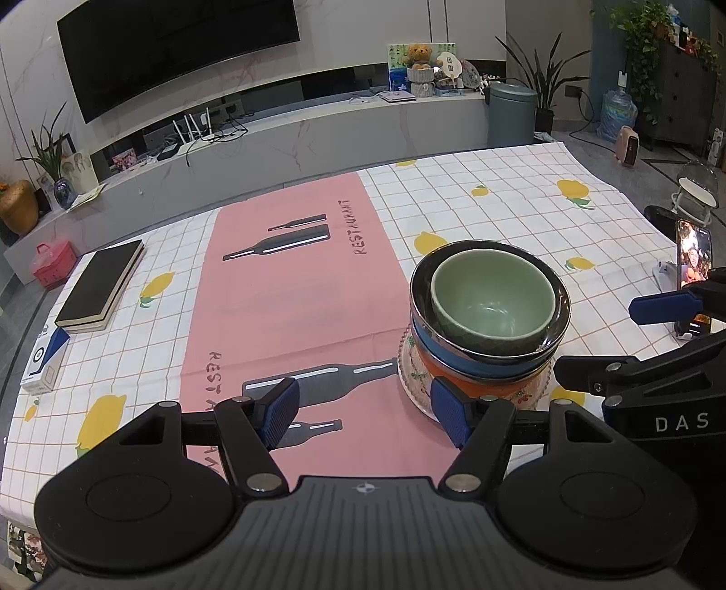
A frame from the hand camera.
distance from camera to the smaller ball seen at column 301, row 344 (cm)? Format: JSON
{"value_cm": null}
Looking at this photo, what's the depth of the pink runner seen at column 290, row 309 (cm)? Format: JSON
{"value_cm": 41.6}
